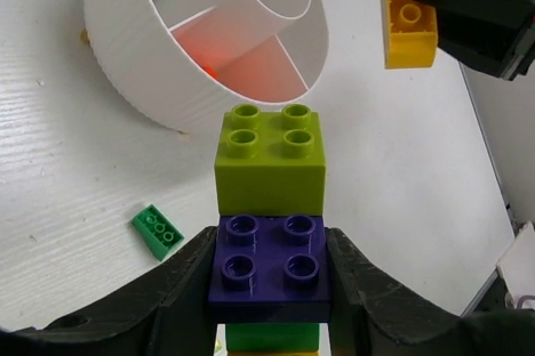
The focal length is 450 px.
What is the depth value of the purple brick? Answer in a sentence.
I'd say 5.0 inches.
